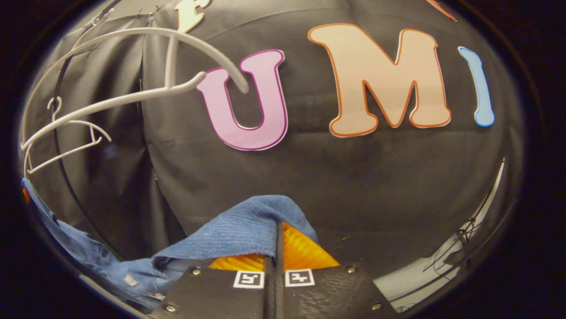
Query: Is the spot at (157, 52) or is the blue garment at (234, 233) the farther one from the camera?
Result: The spot at (157, 52) is further away.
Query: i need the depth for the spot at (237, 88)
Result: About 40.7 cm.
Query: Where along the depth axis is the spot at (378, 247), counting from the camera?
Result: The spot at (378, 247) sits about 43.8 cm away.
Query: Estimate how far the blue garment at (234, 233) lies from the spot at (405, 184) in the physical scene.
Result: Straight line: 44.5 cm.
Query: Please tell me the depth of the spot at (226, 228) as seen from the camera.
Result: 10.5 cm, roughly.
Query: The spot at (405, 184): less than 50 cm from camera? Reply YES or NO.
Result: YES
